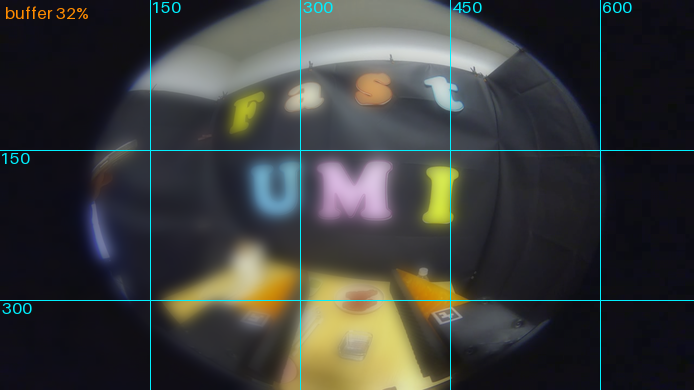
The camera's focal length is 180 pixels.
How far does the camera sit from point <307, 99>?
800 mm

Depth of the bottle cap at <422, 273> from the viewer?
478 mm

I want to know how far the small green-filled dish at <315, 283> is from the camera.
694 mm

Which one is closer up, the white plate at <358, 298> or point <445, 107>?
the white plate at <358, 298>

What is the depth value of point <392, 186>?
774 mm

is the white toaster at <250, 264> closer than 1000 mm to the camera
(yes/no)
yes

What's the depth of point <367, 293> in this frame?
612 mm

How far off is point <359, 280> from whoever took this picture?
728 mm

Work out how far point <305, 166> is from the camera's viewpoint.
834 mm

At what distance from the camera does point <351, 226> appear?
827 mm

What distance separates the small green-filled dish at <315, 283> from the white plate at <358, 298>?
216 mm

